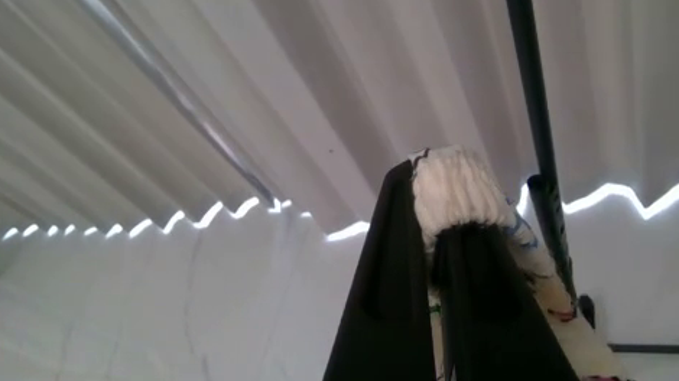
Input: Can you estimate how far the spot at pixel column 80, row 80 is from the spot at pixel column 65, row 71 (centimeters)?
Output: 4.0 centimeters
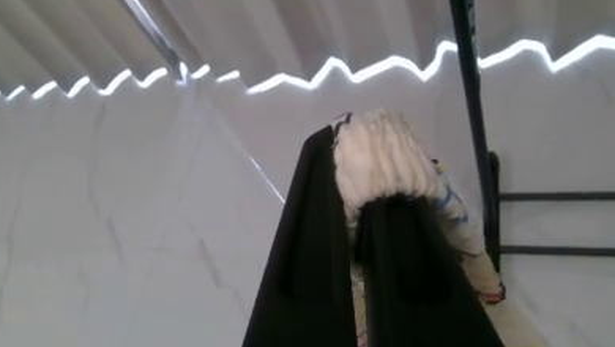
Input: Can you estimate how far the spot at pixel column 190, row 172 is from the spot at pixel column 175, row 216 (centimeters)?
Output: 15.2 centimeters
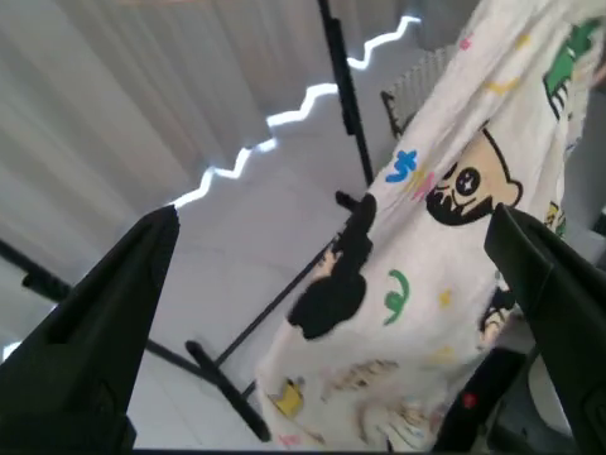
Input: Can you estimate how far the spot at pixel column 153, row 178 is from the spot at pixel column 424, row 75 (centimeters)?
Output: 93.6 centimeters
